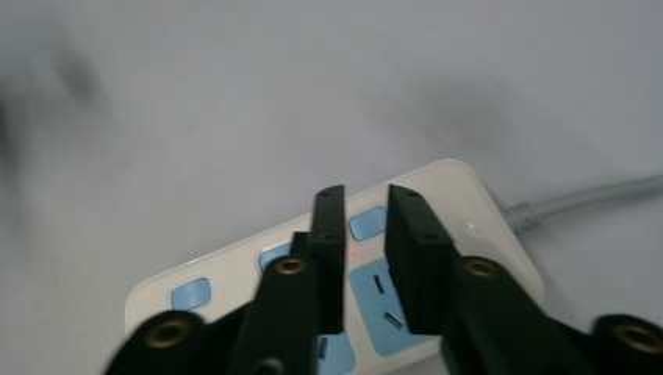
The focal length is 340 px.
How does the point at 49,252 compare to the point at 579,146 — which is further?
the point at 49,252

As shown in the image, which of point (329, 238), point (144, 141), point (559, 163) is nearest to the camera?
point (329, 238)

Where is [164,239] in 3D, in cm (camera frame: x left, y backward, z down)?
(9.6, -19.5, 3.0)

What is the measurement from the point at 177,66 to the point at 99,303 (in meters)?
0.171

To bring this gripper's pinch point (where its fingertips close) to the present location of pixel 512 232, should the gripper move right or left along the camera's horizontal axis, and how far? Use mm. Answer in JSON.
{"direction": "right", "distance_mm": 63}

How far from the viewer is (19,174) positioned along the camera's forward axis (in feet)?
0.792

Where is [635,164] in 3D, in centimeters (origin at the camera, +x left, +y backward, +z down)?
(-14.5, -16.1, -1.1)

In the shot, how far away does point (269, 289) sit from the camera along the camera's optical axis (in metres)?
0.064

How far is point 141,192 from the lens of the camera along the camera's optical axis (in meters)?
0.213

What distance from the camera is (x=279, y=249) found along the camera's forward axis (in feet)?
0.486

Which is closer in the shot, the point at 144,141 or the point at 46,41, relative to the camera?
the point at 144,141

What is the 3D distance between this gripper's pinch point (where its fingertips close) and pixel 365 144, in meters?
0.089

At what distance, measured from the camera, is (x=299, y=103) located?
0.217m

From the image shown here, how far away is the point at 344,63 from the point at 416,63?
4.6cm

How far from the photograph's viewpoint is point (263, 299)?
0.062 m

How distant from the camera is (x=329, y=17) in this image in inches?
9.62

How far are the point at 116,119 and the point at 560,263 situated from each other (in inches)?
11.31

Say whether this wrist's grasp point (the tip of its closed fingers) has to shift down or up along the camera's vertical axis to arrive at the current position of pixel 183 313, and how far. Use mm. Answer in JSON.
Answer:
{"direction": "down", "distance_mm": 17}

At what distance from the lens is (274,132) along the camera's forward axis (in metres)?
0.212

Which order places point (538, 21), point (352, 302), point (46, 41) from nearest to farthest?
point (352, 302) < point (538, 21) < point (46, 41)

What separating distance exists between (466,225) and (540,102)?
0.098 metres

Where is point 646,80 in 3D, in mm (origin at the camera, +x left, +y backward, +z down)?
(-166, -177, -56)

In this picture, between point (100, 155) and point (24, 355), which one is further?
point (100, 155)

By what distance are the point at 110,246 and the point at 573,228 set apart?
0.249 metres

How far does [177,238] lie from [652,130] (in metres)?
0.254

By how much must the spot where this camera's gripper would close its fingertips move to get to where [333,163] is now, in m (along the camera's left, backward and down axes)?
(0.007, -0.082, -0.020)

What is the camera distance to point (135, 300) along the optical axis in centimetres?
15.2
